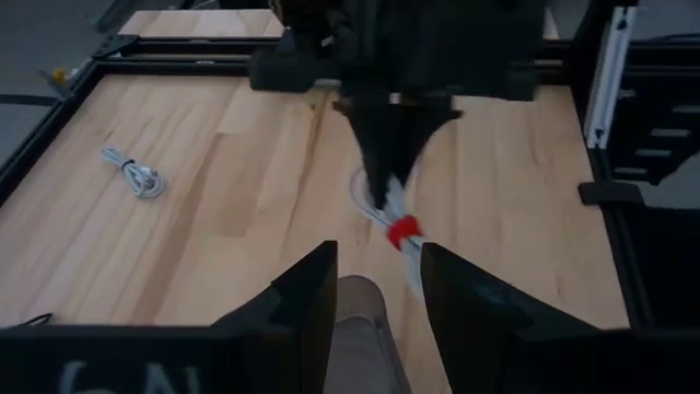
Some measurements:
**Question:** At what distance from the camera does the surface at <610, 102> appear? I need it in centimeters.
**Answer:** approximately 41.5 centimetres

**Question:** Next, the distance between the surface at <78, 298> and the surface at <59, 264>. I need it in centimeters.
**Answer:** approximately 5.7 centimetres

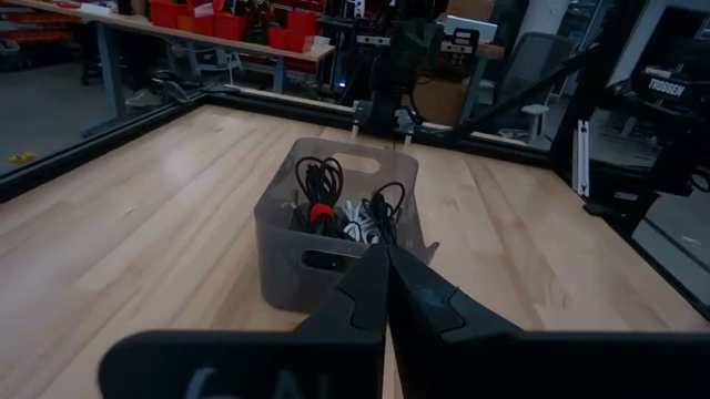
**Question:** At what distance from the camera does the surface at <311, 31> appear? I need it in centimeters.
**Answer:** approximately 213.8 centimetres

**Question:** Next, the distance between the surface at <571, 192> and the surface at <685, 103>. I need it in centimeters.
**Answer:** approximately 30.6 centimetres

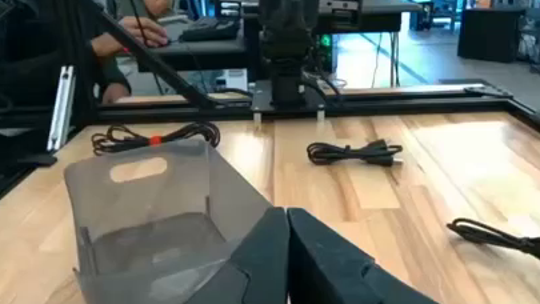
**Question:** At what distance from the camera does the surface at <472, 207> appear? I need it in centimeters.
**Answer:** approximately 45.7 centimetres

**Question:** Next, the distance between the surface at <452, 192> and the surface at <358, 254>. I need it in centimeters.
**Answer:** approximately 45.0 centimetres

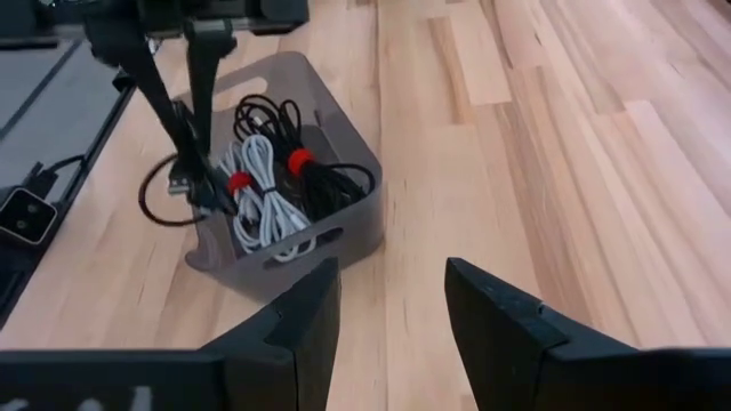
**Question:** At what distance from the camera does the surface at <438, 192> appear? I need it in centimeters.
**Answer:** approximately 32.3 centimetres

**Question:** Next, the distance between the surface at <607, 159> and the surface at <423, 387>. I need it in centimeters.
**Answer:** approximately 24.4 centimetres

